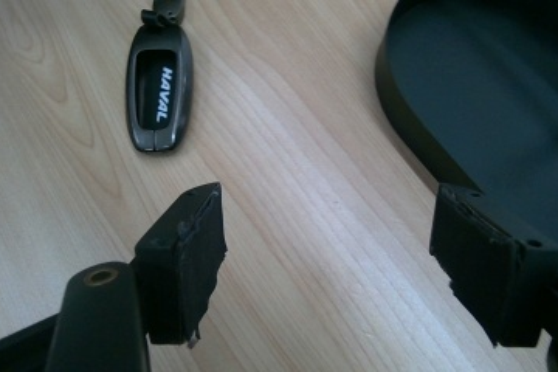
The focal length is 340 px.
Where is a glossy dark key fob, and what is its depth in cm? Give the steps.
Location: (158, 78)
Opposite edges: (127, 88), (191, 88)
Size in the image = 191 - 127 = 64 px
Physical size: about 3.9 cm
Depth = focal length * physical size / size in the image = 340 * 3.9 / 64 = 20.7 cm
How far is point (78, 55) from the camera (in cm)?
23.0
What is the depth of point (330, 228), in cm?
20.3
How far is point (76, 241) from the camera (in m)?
0.195
